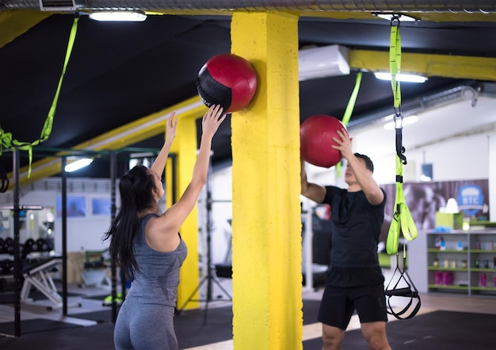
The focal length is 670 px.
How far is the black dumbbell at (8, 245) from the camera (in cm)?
892.2
